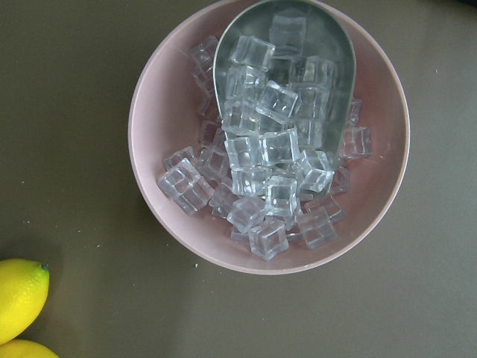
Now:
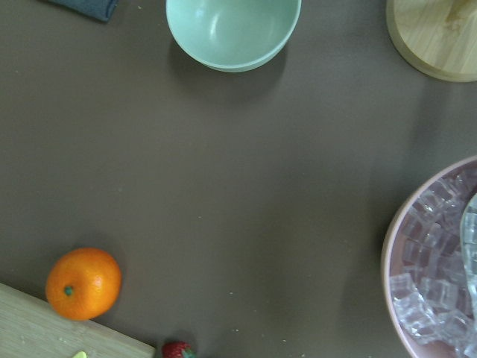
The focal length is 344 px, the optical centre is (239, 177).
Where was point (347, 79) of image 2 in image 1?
out of view
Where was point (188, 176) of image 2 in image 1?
out of view
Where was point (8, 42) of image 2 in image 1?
out of view
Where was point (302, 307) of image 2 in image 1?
[100, 196]
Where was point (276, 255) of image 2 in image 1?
[74, 140]
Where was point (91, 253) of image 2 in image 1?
out of view
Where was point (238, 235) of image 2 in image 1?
[32, 119]
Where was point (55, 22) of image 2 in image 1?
out of view
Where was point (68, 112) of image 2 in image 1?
out of view
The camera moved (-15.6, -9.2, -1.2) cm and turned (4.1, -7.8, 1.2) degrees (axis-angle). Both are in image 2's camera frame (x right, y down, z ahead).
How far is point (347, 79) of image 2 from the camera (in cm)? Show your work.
In image 1: out of view, so can't triangulate
Depth: about 37.2 cm
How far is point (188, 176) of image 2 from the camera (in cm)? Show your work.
In image 1: out of view, so can't triangulate
Depth: about 39.1 cm
